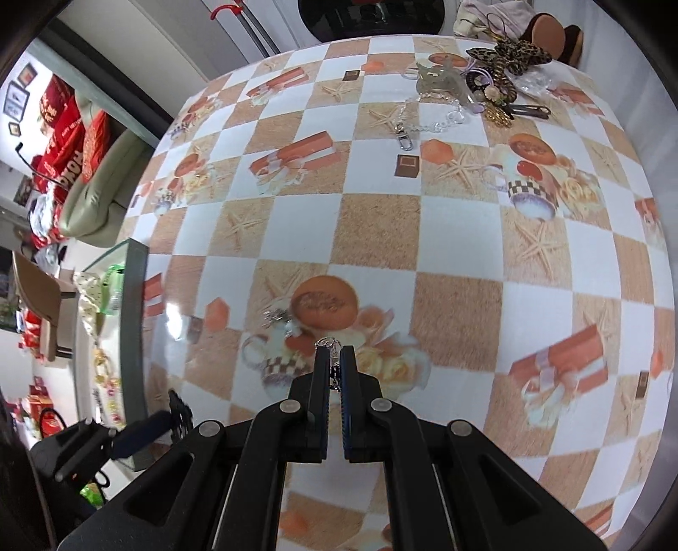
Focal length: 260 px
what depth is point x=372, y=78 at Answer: 0.238 metres
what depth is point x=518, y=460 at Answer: 0.122 metres
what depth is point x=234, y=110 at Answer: 0.301 metres
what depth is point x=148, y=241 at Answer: 0.290 metres
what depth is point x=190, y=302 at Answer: 0.237 metres
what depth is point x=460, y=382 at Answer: 0.153 metres
